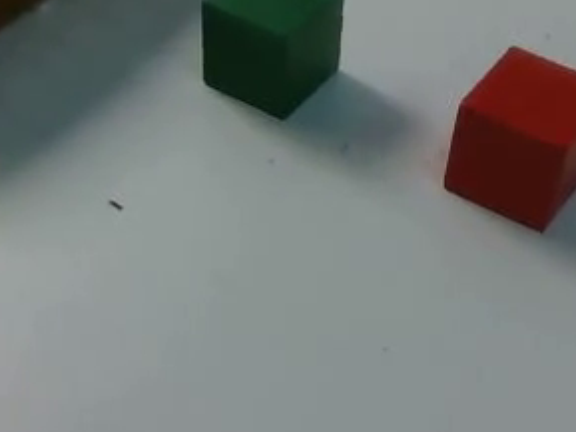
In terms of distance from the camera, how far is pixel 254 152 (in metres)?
0.578

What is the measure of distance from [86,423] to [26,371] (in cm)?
3.6

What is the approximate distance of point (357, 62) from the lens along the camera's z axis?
2.062 feet

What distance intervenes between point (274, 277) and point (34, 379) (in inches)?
4.44

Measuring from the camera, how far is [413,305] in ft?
1.693

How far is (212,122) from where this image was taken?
592 millimetres

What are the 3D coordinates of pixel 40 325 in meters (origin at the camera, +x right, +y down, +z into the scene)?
(-0.103, 0.046, 0.497)

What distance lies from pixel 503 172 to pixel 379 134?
0.073 m

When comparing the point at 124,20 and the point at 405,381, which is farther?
the point at 124,20

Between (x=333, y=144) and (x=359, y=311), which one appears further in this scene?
(x=333, y=144)

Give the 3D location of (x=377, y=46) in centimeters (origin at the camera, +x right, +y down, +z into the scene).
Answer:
(4.5, -8.7, 63.8)

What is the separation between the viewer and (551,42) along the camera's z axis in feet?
2.117

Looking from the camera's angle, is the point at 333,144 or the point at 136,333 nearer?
the point at 136,333

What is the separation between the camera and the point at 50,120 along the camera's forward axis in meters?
0.589

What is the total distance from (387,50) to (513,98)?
0.380 feet

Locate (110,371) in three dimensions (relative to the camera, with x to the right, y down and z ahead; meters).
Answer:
(-0.071, 0.063, 0.483)

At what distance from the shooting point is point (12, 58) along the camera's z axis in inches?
24.42

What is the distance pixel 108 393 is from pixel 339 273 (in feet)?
0.379

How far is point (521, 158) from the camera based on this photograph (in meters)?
0.530

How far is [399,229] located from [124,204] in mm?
124

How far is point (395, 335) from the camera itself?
0.504 metres
